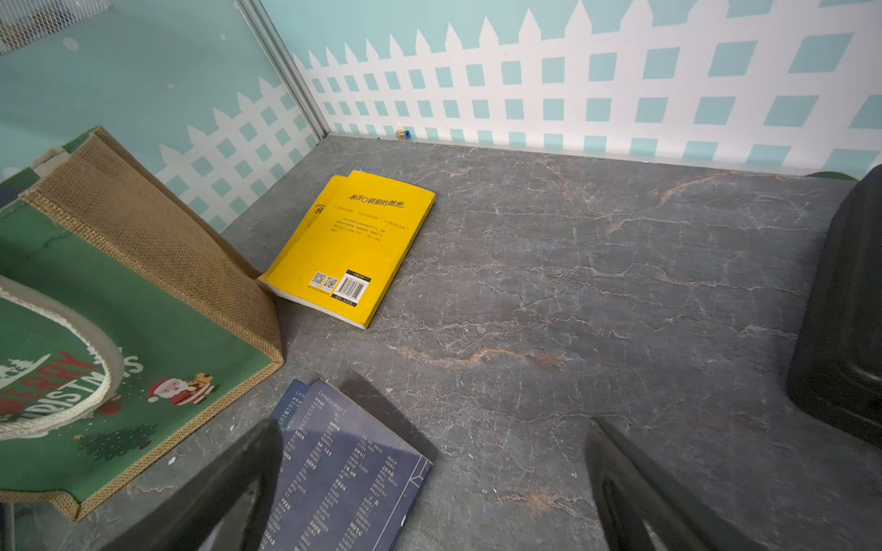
[request] Starting from the current fingertip position, how should the arm move in the gripper frame to reach the navy book located at column 353, row 473 (millimeters)? No need to be exact.
[reply] The move is 63 millimeters to the left, 153 millimeters down and 84 millimeters forward.
[request] How far must the arm move sideways so the gripper is aligned with the top yellow book located at column 332, row 270 (millimeters)? No need to be exact.
[reply] About 129 millimeters to the left, I think.
[request] What is the fingertip distance to the bag located at column 105, row 244 (millimeters)? No need to be exact.
[reply] Distance is 293 millimeters.
